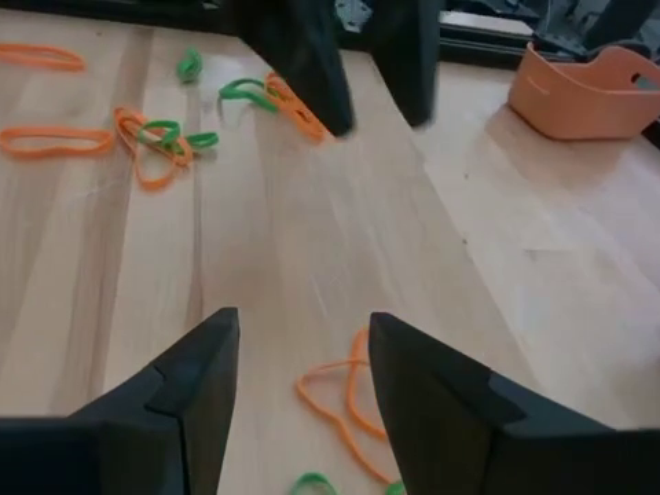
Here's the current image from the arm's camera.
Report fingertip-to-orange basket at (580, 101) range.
roughly 17.5 inches

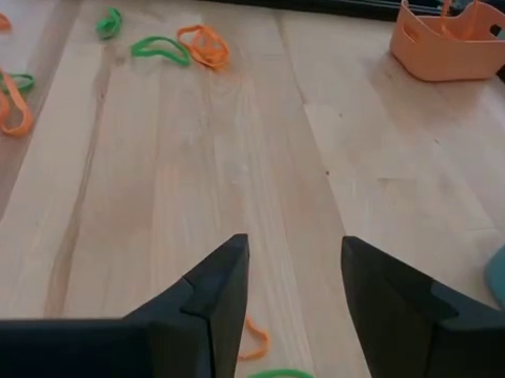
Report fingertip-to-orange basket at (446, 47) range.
roughly 14.7 inches

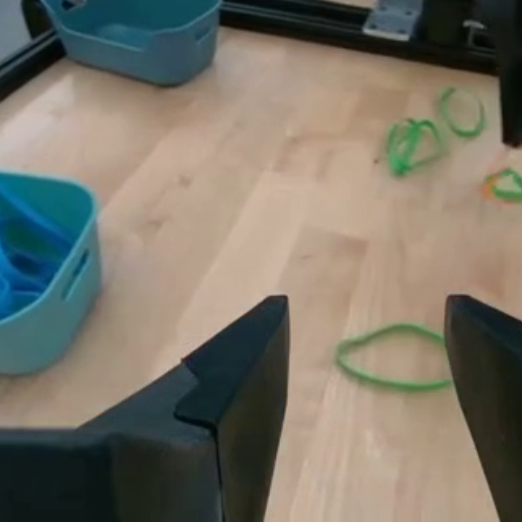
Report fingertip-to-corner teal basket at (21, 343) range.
roughly 8.4 inches

